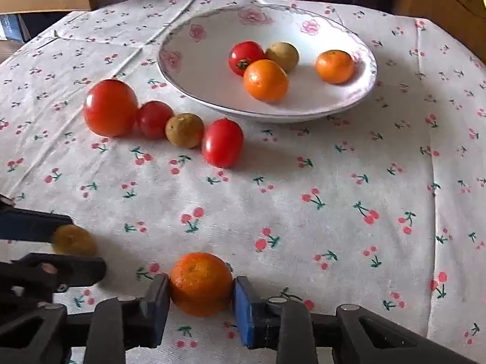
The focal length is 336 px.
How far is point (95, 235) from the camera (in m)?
0.204
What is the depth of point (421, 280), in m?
0.164
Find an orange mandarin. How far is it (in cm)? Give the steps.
Pixel: (200, 282)
Edges: (201, 252), (201, 317)
Apparent size = 317 - 252 = 65 px
Real size ≈ 2.8 cm
Depth = focal length × real size / apparent size = 336 × 2.8 / 65 = 14.5 cm
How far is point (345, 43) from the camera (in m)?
0.263
